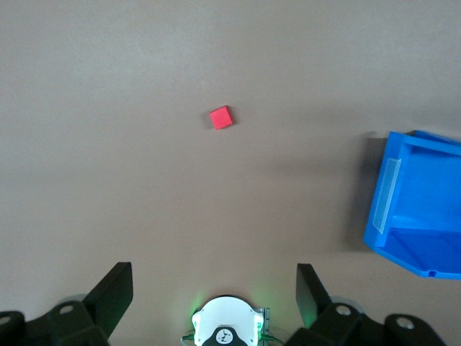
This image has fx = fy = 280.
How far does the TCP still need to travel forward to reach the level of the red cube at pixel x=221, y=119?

About 38.5 cm.

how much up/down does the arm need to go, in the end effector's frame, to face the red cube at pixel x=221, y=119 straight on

Move 13.8 cm up.

